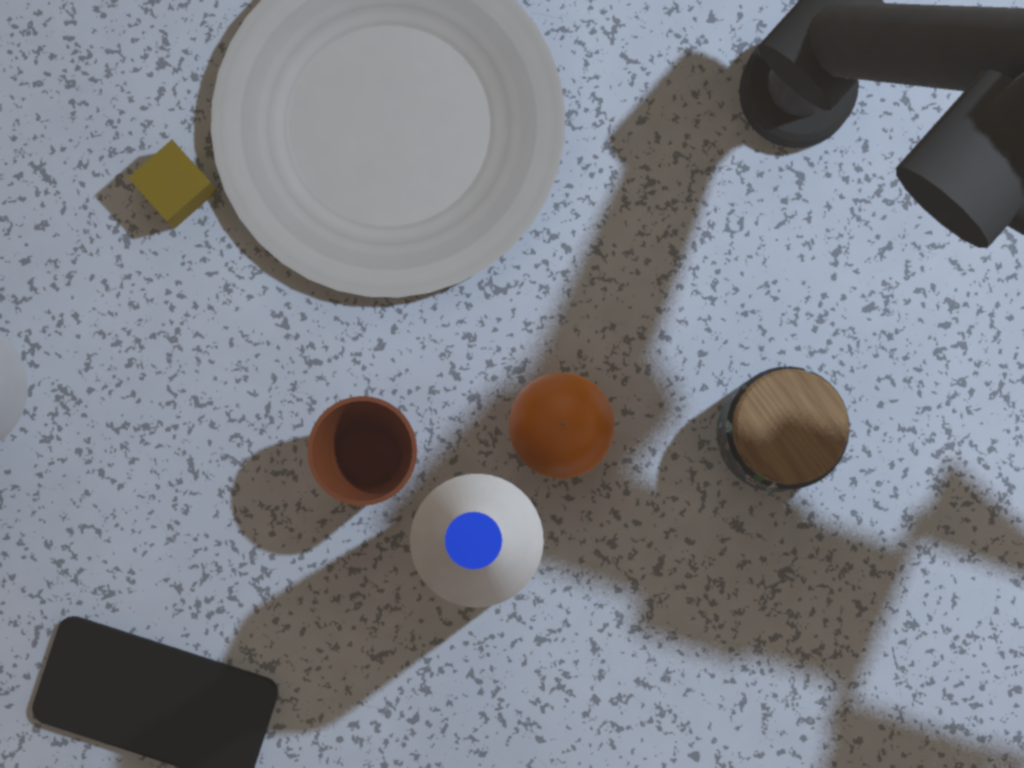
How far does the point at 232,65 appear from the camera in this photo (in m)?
1.550

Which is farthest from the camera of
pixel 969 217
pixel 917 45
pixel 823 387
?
pixel 823 387

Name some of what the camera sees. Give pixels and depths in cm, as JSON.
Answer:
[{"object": "cube", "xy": [173, 184], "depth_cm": 152.6}, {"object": "cup", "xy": [362, 450], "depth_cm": 154.9}]

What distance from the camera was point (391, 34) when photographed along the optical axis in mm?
1567

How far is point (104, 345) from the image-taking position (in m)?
1.557

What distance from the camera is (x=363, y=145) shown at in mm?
1562

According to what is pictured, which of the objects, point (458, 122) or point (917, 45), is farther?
point (458, 122)

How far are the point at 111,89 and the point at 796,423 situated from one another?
0.499 metres

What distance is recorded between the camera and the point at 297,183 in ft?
5.112

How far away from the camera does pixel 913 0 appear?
1572 mm

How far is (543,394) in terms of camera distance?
149.9 cm

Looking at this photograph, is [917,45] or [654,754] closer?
[917,45]

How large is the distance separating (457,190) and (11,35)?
310 millimetres

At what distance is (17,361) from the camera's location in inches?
60.54

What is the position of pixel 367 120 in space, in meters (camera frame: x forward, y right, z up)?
(1.563, -0.094, 0.172)

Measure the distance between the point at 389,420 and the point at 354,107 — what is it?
0.693ft

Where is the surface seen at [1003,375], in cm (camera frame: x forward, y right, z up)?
(155.6, 31.9, 0.6)

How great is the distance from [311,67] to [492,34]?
0.120 meters
